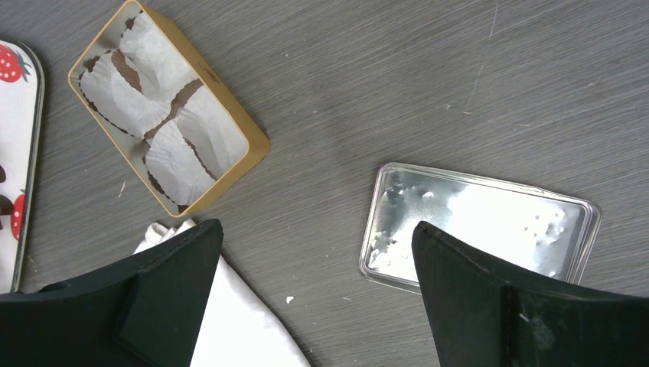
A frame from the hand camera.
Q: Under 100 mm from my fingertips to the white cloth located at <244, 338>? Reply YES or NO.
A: NO
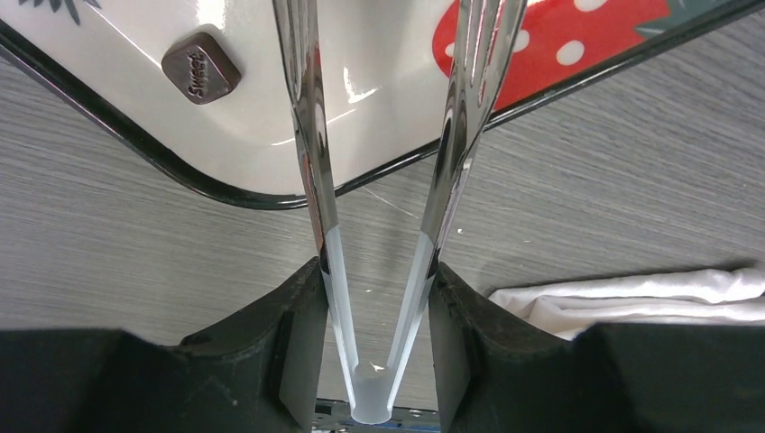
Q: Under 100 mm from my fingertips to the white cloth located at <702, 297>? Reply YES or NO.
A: NO
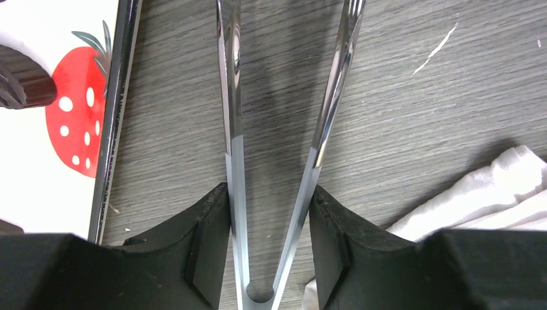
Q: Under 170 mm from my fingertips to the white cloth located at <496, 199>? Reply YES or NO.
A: YES
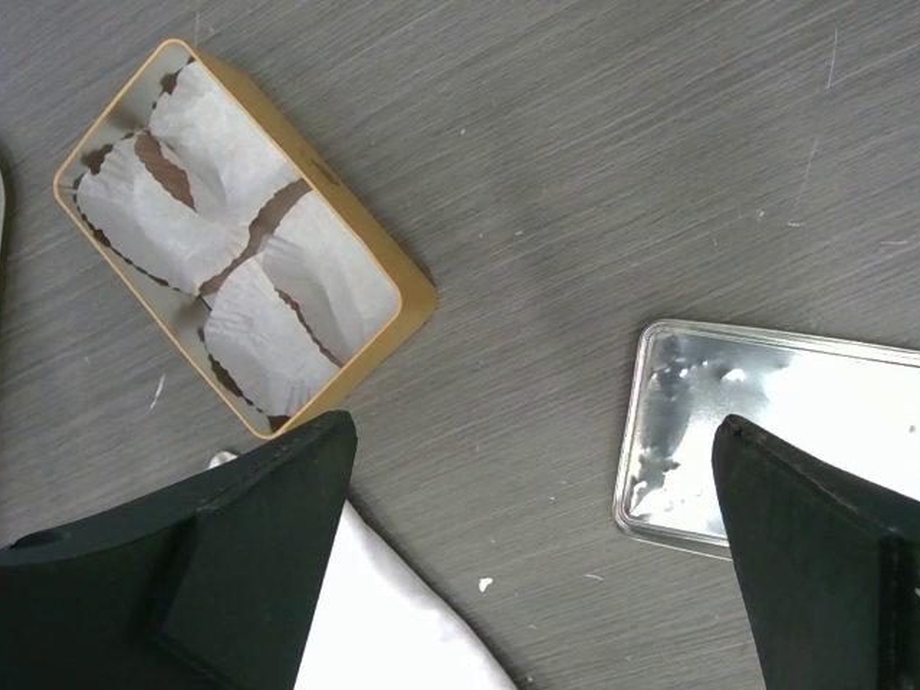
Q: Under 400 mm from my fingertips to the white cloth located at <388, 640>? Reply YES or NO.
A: YES
